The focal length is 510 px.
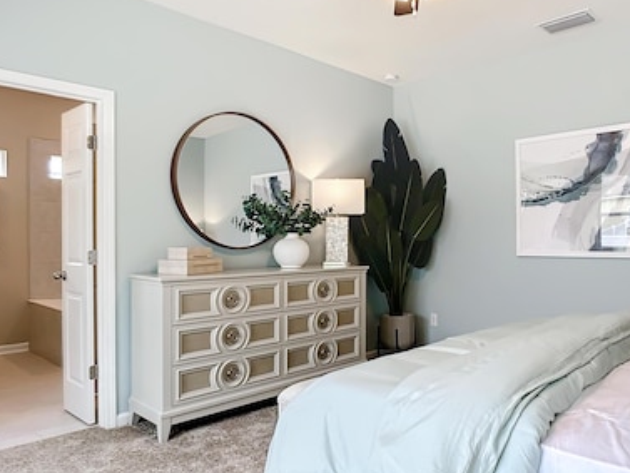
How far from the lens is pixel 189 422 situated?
3285 millimetres

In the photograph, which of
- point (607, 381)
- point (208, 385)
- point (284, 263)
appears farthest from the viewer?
point (284, 263)

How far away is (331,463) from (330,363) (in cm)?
212

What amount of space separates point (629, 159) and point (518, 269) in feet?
3.85

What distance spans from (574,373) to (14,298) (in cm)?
579

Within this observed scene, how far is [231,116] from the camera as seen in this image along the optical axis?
3.77 meters

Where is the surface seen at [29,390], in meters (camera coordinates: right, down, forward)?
(-2.13, 1.18, 4.25)

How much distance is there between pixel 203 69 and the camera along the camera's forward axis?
3.64 meters

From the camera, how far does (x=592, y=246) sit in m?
3.48

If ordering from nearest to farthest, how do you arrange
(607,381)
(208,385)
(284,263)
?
(607,381)
(208,385)
(284,263)

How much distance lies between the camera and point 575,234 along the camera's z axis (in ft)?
11.7

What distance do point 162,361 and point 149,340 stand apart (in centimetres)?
19

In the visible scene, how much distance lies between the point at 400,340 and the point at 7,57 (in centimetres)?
327

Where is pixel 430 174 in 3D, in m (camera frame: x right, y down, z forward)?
(1.09, -0.57, 4.61)

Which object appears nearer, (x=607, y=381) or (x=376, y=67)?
(x=607, y=381)

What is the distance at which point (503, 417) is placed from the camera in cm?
133

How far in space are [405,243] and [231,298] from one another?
1728mm

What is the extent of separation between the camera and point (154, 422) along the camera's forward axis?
3055mm

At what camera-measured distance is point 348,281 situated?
12.8 ft

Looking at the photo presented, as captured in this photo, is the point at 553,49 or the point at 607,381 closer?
the point at 607,381

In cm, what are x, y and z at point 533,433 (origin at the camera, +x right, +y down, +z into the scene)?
(59, 53, 128)

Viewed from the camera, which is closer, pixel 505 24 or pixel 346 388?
pixel 346 388

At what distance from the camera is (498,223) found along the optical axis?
405 cm
